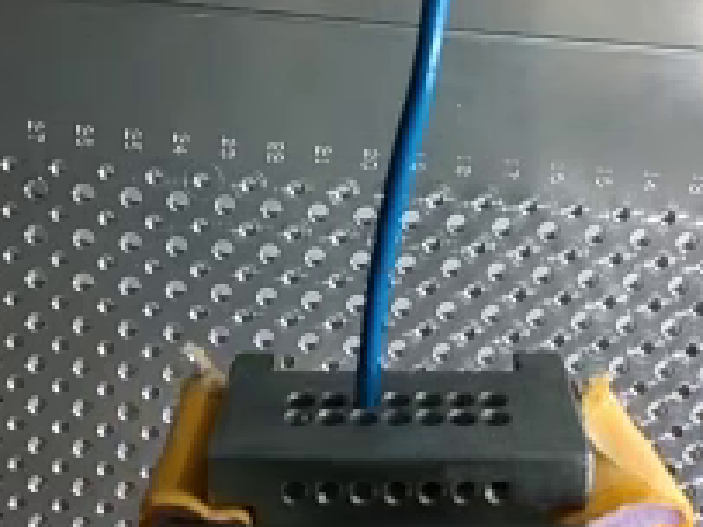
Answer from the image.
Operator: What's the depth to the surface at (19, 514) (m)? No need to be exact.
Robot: Roughly 0.49 meters.
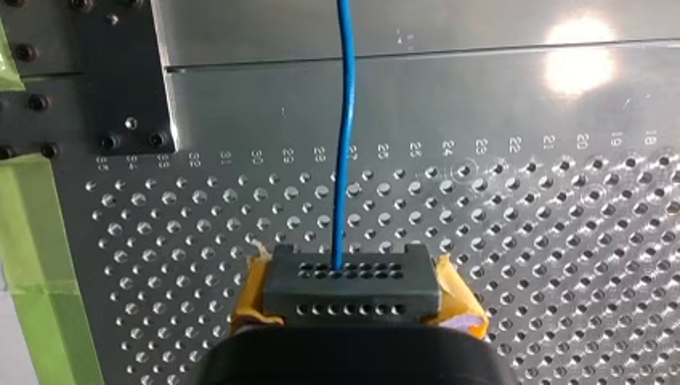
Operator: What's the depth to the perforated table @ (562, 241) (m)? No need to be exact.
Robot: Roughly 0.31 meters.
